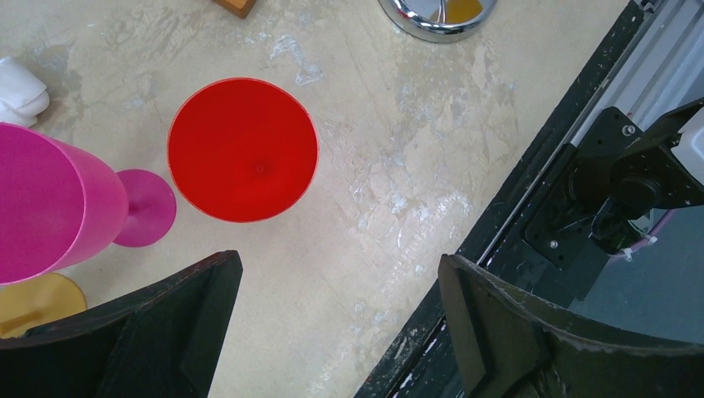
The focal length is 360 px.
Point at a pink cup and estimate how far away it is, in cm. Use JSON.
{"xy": [60, 236], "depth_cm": 25.0}
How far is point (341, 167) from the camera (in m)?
0.379
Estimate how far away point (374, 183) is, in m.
0.384
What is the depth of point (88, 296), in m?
0.333
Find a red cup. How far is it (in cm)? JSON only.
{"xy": [242, 138], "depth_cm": 26.5}
